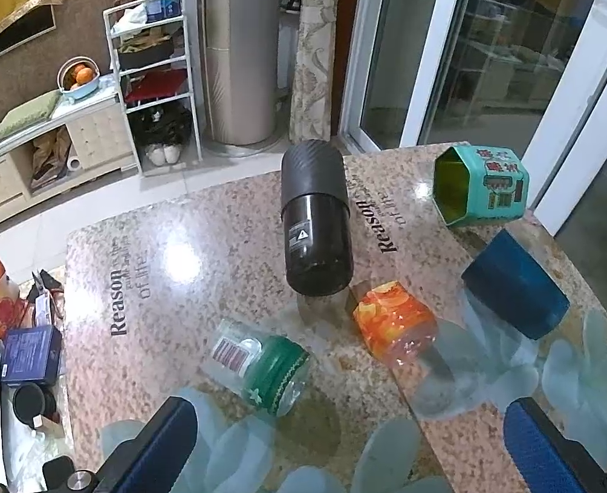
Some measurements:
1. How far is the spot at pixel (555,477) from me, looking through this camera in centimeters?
6.0 centimetres
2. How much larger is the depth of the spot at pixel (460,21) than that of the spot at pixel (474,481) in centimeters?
66.5 centimetres
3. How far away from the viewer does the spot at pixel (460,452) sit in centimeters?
27.5 centimetres
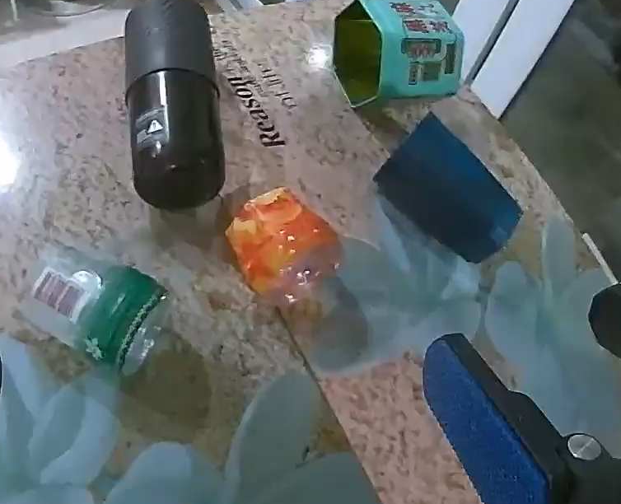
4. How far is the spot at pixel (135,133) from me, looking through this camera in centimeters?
32.7 centimetres
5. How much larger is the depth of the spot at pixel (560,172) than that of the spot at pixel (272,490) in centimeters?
107.5 centimetres
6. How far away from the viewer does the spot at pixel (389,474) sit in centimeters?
32.1 centimetres
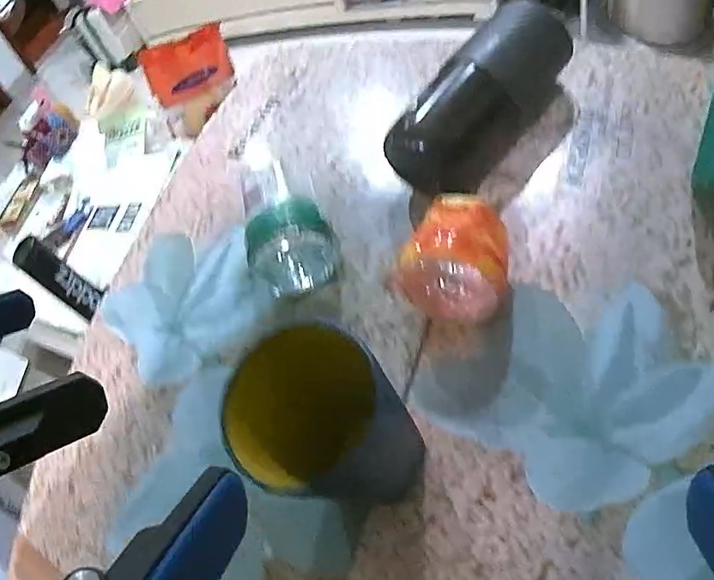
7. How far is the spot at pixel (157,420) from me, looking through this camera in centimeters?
37.8 centimetres
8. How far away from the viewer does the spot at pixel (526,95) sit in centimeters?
36.0 centimetres
